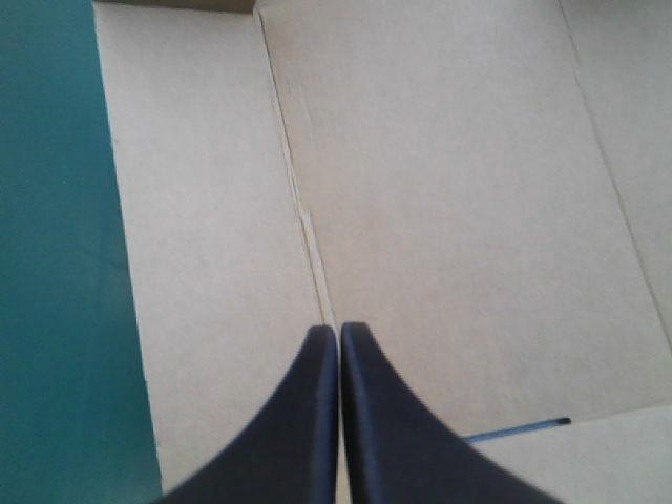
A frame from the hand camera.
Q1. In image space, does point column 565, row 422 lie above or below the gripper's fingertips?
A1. below

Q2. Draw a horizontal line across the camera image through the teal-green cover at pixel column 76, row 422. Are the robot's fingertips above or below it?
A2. above

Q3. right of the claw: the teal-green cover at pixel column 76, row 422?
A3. nope

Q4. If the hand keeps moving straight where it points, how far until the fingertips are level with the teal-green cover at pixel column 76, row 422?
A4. about 15.8cm

